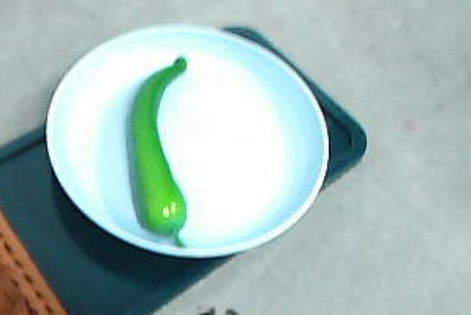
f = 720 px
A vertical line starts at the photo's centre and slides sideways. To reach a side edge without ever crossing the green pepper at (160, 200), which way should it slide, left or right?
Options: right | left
right
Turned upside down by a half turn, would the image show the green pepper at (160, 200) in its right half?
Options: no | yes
yes
